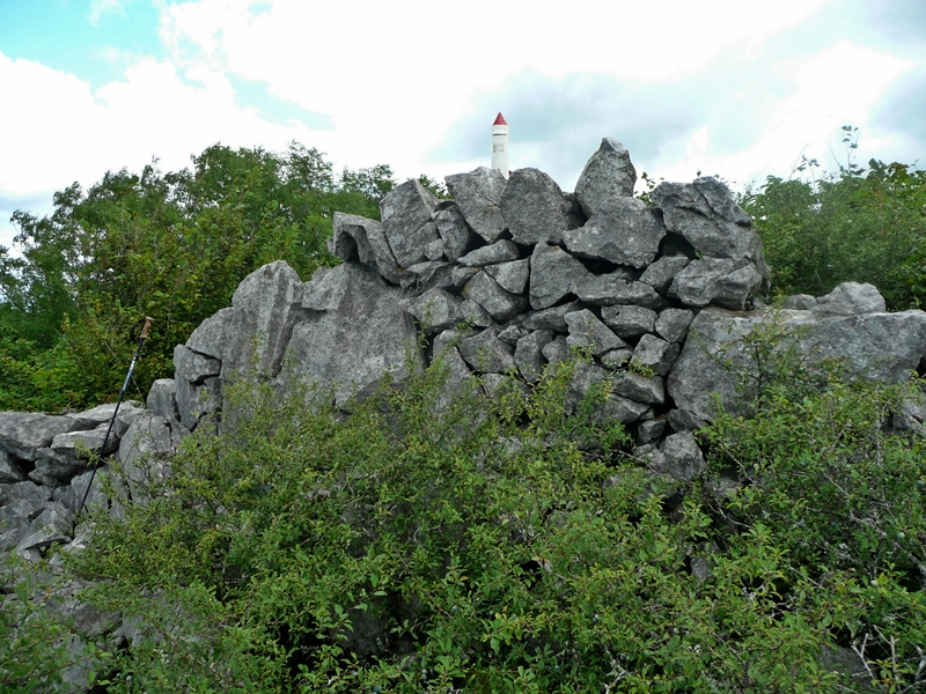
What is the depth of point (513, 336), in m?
4.339
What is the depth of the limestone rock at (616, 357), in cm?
435.0
